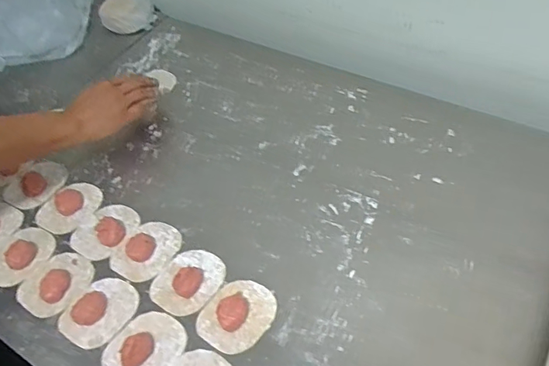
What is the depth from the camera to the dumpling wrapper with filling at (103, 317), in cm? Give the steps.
Opposite edges: (128, 282), (71, 342)
True span across the view ~ 9.9 cm
Span in pixels = sqrt((128 - 71)**2 + (342 - 282)**2) = 83 px
Focal length ~ 480 px
Depth = focal length * true span / span in pixels = 480 * 9.9 / 83 = 57.3 cm
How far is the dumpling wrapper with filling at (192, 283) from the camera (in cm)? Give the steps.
Opposite edges: (214, 254), (163, 310)
True span across the view ~ 9.2 cm
Span in pixels = sqrt((214 - 163)**2 + (310 - 254)**2) = 76 px
Depth = focal length * true span / span in pixels = 480 * 9.2 / 76 = 58.1 cm
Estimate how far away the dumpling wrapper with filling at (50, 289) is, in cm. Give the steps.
Opposite edges: (83, 256), (28, 312)
True span across the view ~ 9.8 cm
Span in pixels = sqrt((83 - 28)**2 + (312 - 256)**2) = 78 px
Depth = focal length * true span / span in pixels = 480 * 9.8 / 78 = 60.3 cm
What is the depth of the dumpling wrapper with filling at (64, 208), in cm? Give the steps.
Opposite edges: (46, 230), (94, 185)
True span across the view ~ 9.4 cm
Span in pixels = sqrt((94 - 46)**2 + (230 - 185)**2) = 66 px
Depth = focal length * true span / span in pixels = 480 * 9.4 / 66 = 68.4 cm
